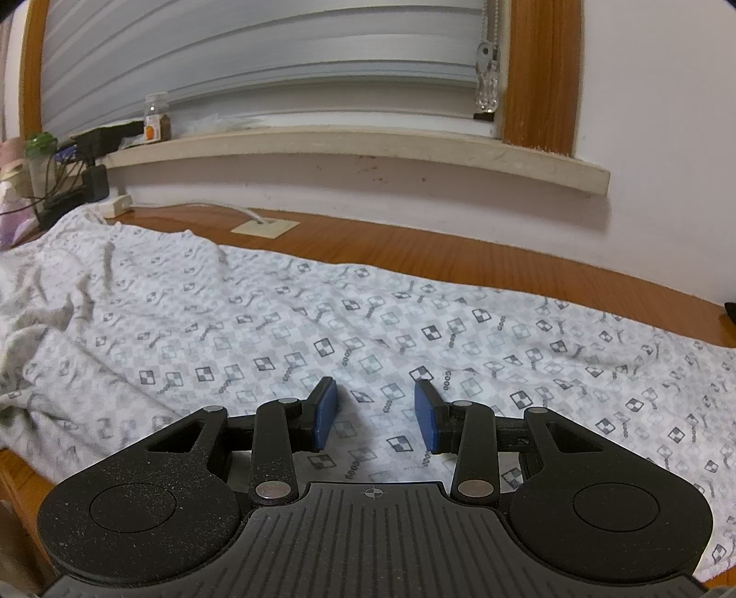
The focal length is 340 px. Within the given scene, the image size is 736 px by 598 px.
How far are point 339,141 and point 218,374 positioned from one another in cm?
28.1

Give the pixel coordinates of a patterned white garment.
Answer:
(285, 322)

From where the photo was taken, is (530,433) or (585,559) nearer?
(585,559)

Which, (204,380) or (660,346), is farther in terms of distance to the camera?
(660,346)

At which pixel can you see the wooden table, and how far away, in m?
[460, 251], 0.345 m

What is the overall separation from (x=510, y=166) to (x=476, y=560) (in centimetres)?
33.5

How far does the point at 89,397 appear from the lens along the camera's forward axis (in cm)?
12.5

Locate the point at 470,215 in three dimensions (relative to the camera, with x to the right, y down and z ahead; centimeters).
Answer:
(11.0, -11.2, 37.1)

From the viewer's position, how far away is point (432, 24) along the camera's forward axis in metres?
0.32

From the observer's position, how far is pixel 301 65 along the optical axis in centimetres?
39.4

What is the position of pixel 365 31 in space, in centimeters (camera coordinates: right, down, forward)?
(-1.1, -37.4, 34.6)

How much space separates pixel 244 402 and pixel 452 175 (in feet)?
1.06

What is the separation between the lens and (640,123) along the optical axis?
0.25 metres

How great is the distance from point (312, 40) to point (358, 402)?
1.582ft

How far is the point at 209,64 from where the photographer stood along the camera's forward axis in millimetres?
416

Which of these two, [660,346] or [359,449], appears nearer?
[359,449]

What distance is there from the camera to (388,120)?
1.405 feet

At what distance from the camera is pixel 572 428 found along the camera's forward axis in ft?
0.26

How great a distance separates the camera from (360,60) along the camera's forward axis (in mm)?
369
